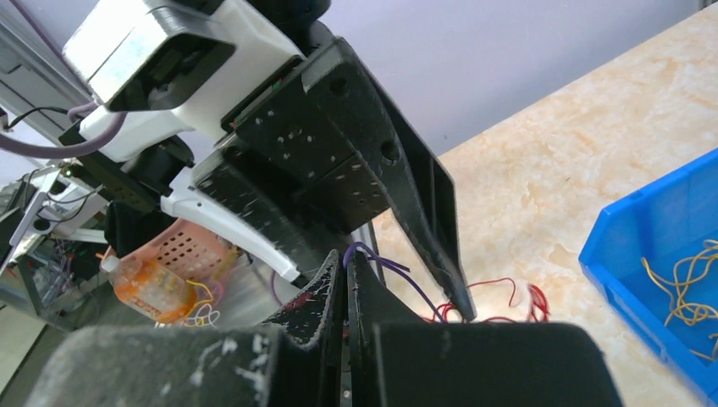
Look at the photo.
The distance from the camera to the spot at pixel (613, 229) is 36.0 cm.
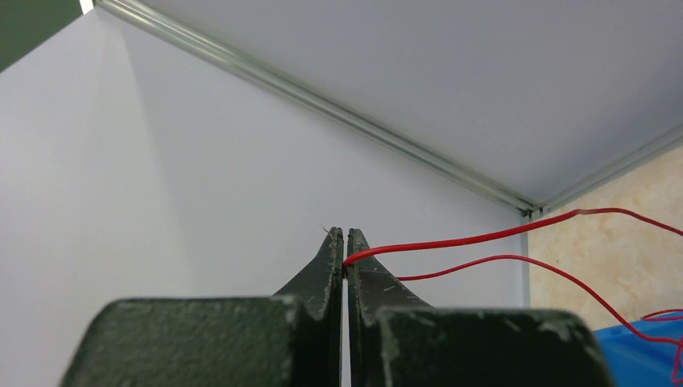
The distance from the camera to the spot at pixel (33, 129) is 49.7 cm.
